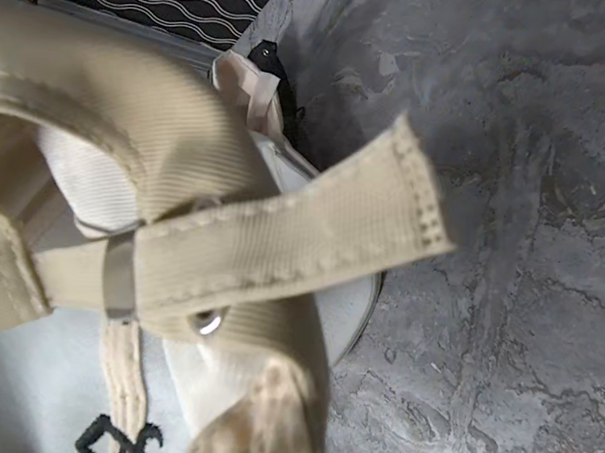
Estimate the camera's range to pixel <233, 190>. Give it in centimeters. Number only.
15.1
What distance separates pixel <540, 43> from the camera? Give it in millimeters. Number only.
320
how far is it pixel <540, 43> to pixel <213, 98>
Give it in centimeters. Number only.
25.2
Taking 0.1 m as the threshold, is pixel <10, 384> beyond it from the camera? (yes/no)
yes
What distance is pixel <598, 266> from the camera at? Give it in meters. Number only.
0.269
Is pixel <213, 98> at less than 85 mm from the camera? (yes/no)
no
